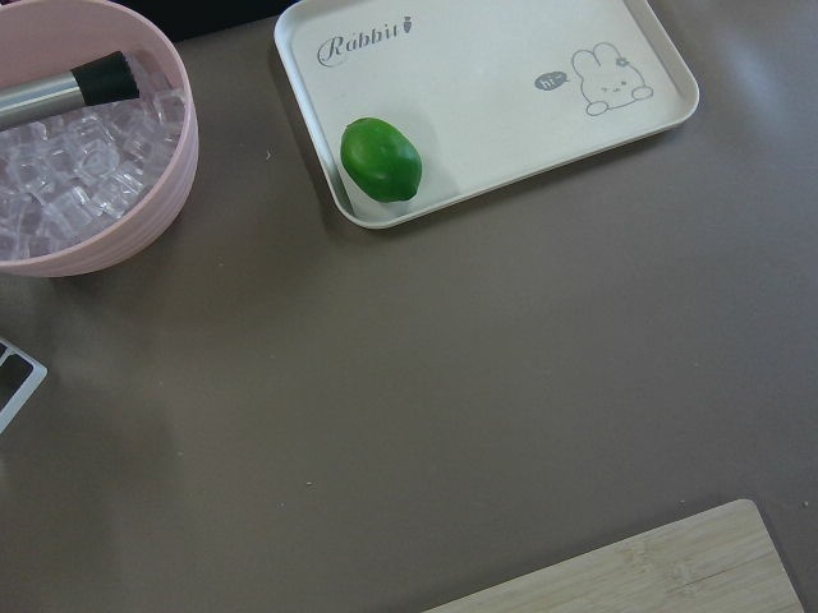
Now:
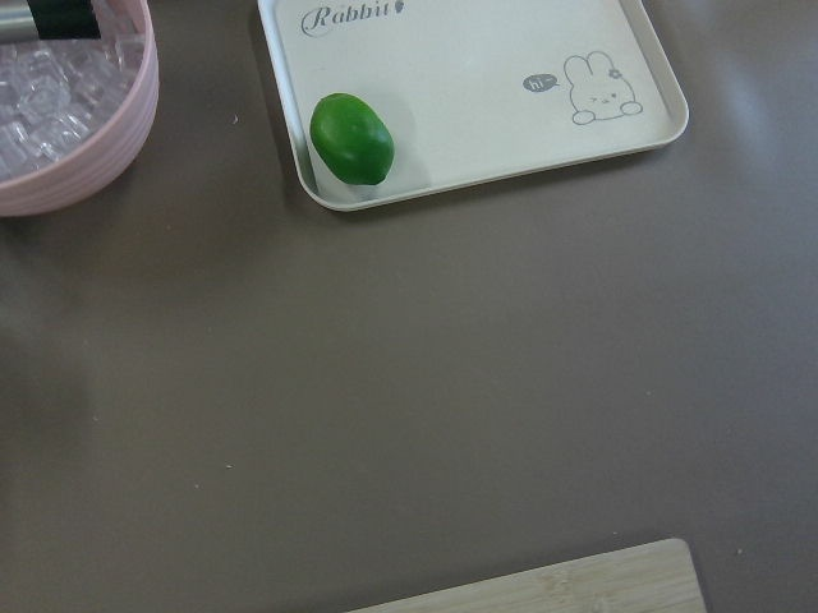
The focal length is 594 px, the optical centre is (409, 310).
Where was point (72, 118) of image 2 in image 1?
[126, 175]
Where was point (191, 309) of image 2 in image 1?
[253, 339]
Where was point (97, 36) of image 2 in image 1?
[136, 95]
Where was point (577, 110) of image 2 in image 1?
[589, 102]
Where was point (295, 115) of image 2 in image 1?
[324, 144]
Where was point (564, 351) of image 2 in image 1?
[610, 335]
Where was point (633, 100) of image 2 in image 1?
[643, 85]
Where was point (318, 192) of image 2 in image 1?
[355, 214]
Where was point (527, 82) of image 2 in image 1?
[538, 82]
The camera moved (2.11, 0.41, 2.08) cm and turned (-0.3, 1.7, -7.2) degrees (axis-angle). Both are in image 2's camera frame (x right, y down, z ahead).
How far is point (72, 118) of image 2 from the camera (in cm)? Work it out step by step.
Same point in image 1: (126, 175)
Lens distortion: small
With the camera's turn undone = (126, 175) rotated by (0.3, -1.7, 7.2) degrees = (123, 134)
Disparity in x = 123 − 72 = 51 px
Pixels from centre = 123 − 409 = -286 px
Depth = (focal length × move right − pixels from centre × move ahead) ÷ disparity = (594 × 2.11 − (-286) × 2.08) ÷ 51 = (1253.34 − (-594.88)) ÷ 51 = 1848.22 ÷ 51 = 36.2 cm
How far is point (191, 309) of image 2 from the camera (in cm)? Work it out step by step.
Same point in image 1: (253, 339)
Lens distortion: small
With the camera's turn undone = (253, 339) rotated by (0.3, -1.7, 7.2) degrees = (232, 315)
Disparity in x = 232 − 191 = 41 px
Pixels from centre = 232 − 409 = -177 px
Depth = (focal length × move right − pixels from centre × move ahead) ÷ disparity = (594 × 2.11 − (-177) × 2.08) ÷ 41 = (1253.34 − (-368.16)) ÷ 41 = 1621.5 ÷ 41 = 39.5 cm
